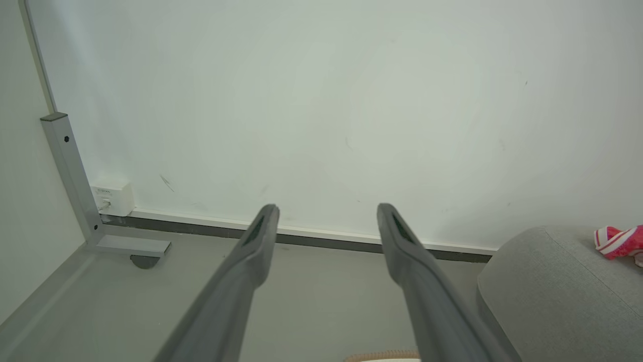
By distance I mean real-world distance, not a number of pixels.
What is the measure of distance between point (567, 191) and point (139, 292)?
1.25 m

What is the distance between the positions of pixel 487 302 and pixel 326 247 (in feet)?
1.51

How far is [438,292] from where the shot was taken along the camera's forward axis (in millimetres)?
65

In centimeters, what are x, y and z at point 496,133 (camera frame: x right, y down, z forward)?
(45.9, -15.6, 63.5)

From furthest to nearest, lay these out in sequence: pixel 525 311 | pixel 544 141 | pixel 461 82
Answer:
pixel 544 141, pixel 461 82, pixel 525 311

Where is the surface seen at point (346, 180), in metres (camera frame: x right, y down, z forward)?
(0.066, -0.034, 0.686)

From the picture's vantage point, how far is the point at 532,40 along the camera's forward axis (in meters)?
0.53

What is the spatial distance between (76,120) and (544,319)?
44.04 inches

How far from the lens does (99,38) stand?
19.08 inches

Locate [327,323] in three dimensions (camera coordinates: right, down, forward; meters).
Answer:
(0.012, 0.323, 0.596)

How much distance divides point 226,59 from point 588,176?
1072 millimetres

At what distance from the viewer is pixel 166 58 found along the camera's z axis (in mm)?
513

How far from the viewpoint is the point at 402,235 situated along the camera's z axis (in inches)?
3.46

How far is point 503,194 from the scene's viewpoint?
737mm

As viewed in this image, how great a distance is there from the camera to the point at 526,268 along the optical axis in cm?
50.9

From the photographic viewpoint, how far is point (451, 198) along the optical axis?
0.73 m

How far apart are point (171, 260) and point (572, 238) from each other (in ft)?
3.12

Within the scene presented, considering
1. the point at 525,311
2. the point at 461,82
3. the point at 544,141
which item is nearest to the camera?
the point at 525,311

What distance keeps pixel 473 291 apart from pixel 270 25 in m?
0.91

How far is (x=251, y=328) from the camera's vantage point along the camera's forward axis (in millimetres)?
548

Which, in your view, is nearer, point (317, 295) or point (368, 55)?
point (368, 55)

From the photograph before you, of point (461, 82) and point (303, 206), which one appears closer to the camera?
point (461, 82)

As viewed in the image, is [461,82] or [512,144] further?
[512,144]
